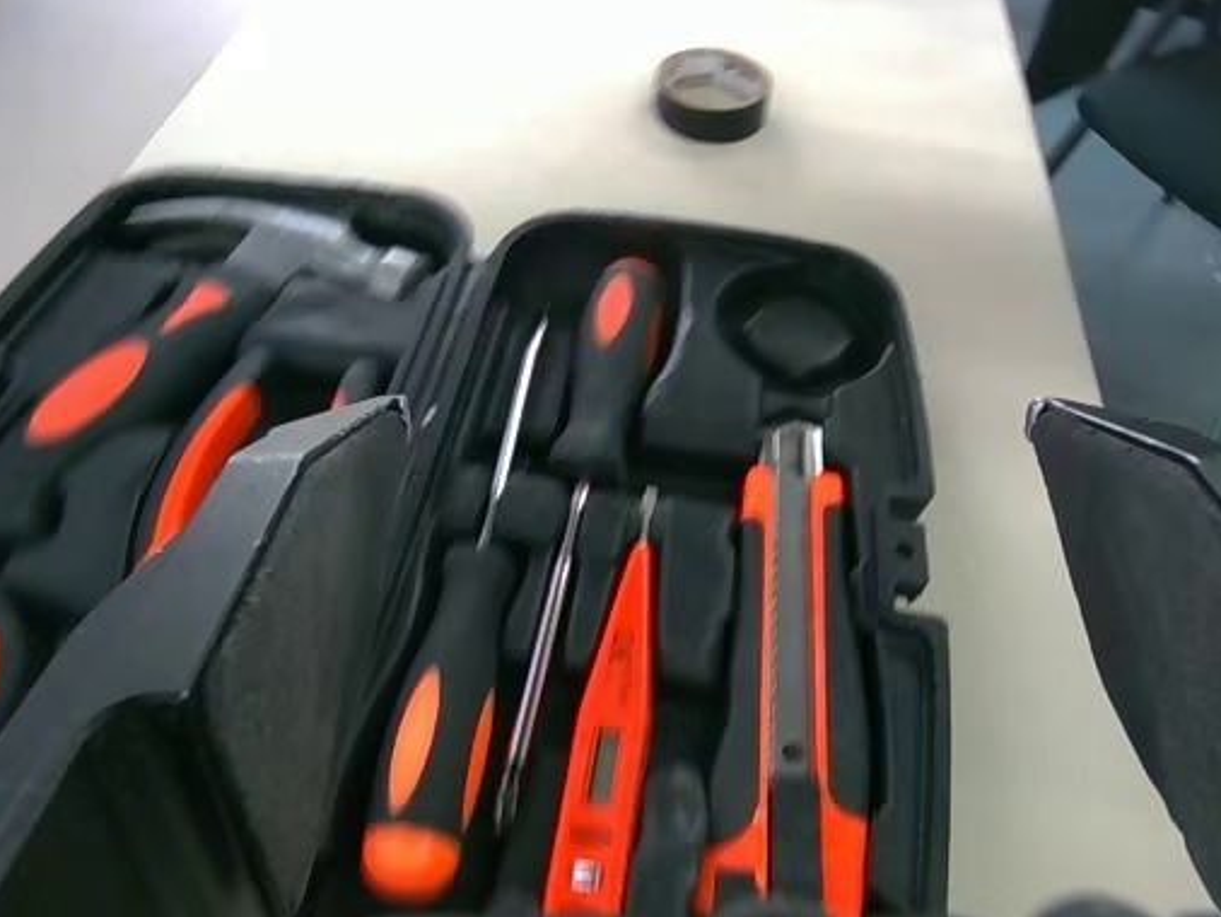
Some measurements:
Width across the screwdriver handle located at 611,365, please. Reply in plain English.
About 0.9 in.
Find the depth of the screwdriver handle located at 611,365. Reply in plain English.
Its depth is about 11.7 in.
